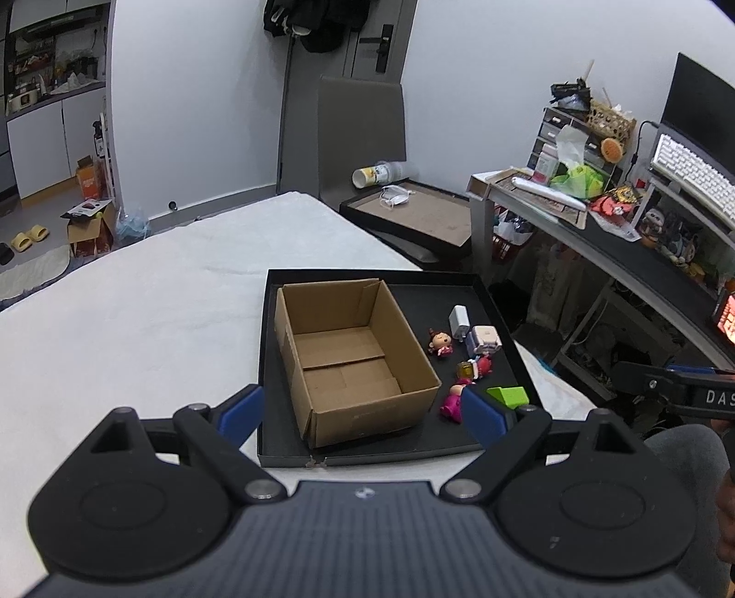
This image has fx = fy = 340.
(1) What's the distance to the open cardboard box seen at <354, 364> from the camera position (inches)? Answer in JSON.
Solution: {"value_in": 18.7}
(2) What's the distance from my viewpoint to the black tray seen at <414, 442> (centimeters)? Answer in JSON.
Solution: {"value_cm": 40.8}
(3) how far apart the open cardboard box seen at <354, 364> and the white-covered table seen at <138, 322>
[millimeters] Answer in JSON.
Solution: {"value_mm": 363}
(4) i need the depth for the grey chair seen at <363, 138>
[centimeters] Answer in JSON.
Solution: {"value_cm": 99.9}
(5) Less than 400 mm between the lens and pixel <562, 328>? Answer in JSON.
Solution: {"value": false}
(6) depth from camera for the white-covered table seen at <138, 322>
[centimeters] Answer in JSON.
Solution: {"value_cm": 47.7}
